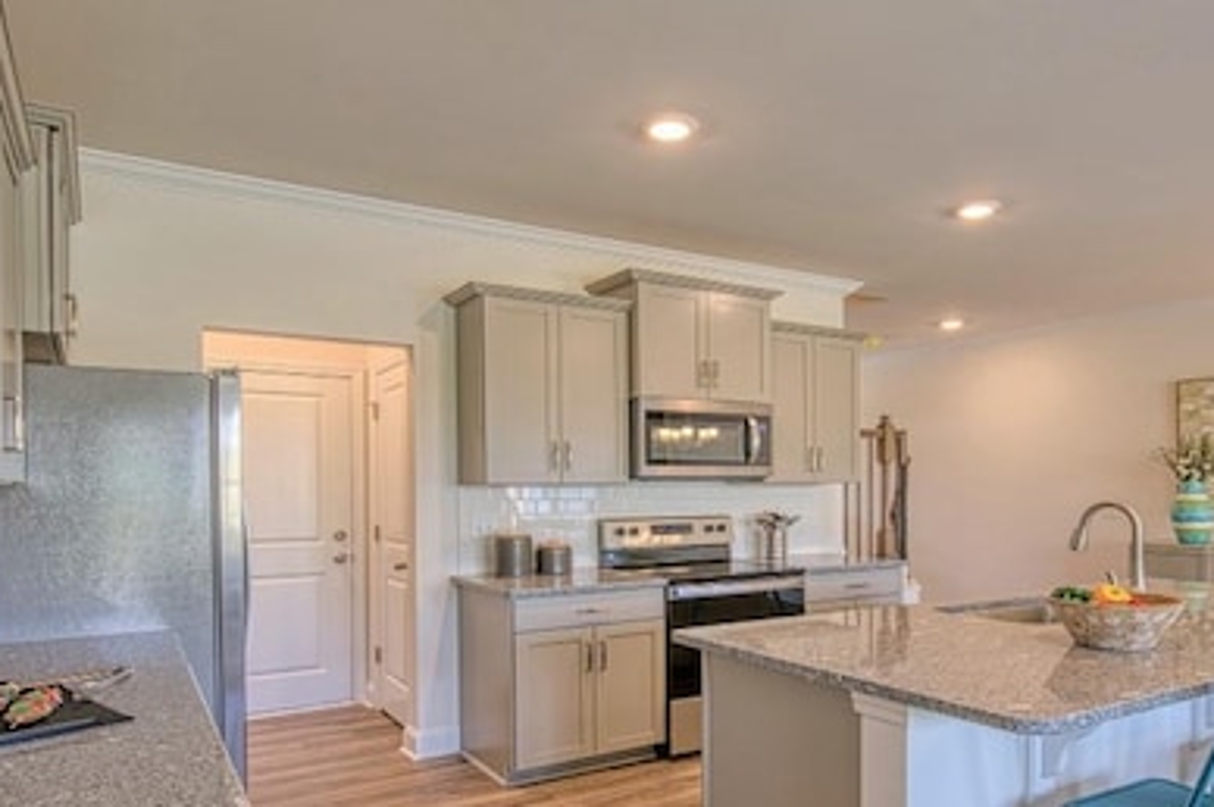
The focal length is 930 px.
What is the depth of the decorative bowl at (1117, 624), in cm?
211.7
